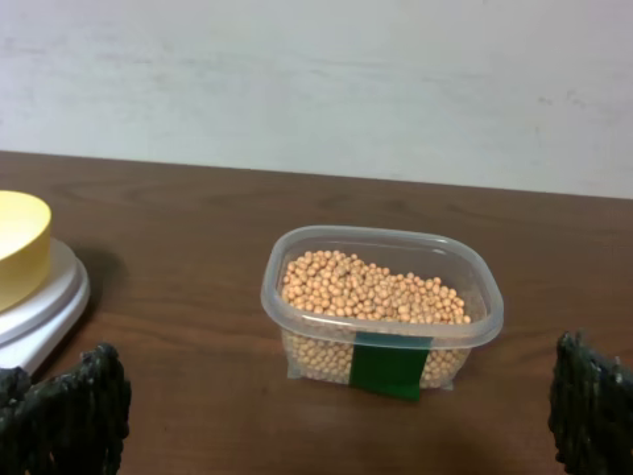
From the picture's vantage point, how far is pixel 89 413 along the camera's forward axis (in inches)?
3.30

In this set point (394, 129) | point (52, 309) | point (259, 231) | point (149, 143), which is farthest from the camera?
point (149, 143)

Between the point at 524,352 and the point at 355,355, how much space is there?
0.148 metres

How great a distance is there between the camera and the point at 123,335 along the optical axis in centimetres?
33.5

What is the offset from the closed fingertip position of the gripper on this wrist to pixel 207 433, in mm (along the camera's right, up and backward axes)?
(-70, -87, -171)

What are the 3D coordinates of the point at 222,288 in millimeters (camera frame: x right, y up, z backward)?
(-84, -46, -388)

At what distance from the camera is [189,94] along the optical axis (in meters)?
0.564

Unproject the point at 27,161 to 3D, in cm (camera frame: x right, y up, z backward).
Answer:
(-41.3, 10.8, -62.1)

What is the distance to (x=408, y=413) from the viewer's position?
11.03 inches

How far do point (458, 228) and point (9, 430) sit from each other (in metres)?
0.474

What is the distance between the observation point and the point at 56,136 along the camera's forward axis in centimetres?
61.0

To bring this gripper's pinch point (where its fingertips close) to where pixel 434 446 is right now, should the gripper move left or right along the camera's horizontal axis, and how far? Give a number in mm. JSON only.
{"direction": "right", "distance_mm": 70}

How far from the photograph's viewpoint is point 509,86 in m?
0.526

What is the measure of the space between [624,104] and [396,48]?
11.88 inches

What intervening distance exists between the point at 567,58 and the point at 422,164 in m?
0.213

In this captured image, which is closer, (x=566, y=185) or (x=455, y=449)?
(x=455, y=449)

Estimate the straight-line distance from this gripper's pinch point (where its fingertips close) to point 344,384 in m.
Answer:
0.216

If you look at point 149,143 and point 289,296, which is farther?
point 149,143

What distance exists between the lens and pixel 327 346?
27.0 centimetres

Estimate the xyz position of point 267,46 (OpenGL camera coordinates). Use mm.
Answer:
(-60, 234, -525)

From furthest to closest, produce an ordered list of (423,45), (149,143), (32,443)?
(149,143) > (423,45) > (32,443)

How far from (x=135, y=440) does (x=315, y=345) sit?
0.123 m

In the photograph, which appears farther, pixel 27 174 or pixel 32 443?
pixel 27 174

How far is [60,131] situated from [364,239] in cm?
49.8

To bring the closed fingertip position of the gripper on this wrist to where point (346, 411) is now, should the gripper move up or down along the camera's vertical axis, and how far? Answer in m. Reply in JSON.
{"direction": "down", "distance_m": 0.080}

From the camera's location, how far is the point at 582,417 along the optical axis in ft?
0.252

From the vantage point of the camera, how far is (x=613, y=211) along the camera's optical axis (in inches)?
21.25
